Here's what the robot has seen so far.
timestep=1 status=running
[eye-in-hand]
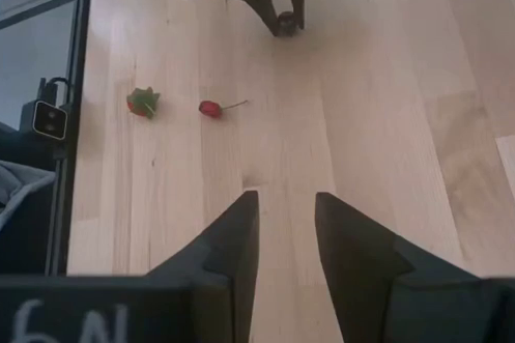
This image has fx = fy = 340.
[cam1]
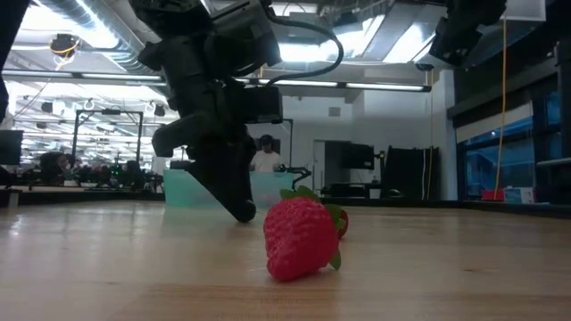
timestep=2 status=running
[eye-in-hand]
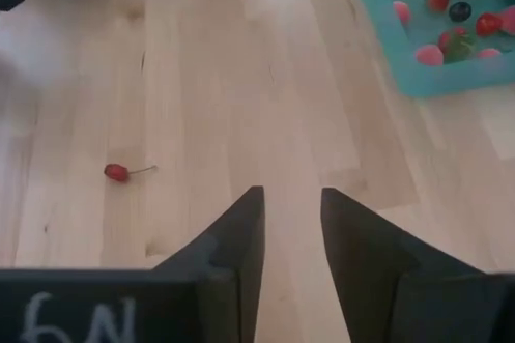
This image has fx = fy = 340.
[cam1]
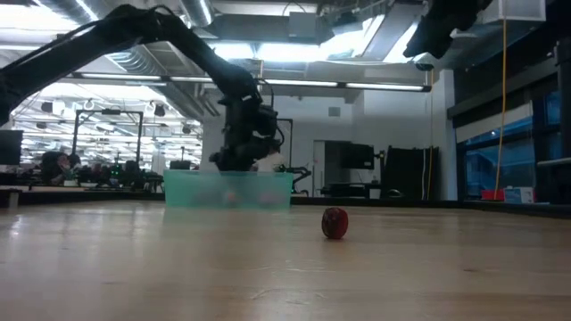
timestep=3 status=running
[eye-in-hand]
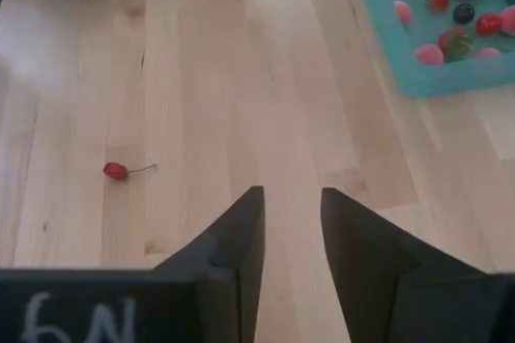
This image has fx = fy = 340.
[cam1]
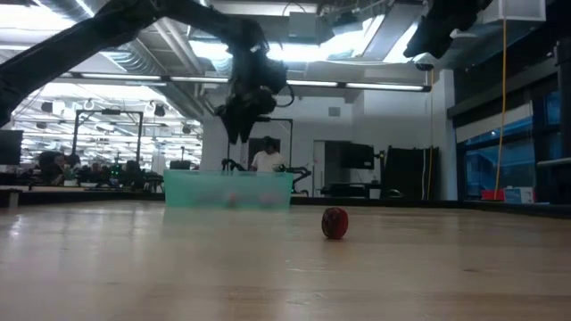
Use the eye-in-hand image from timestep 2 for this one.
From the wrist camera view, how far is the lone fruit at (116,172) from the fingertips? About 29.7 centimeters straight-line.
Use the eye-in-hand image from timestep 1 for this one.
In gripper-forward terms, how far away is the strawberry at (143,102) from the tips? Around 29.8 centimeters to go.
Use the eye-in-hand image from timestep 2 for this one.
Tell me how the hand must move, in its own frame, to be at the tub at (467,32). You'd move 24.7 centimeters right, 5.4 centimeters up and 34.0 centimeters forward.
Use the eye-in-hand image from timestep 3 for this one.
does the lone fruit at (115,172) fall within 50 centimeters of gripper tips yes
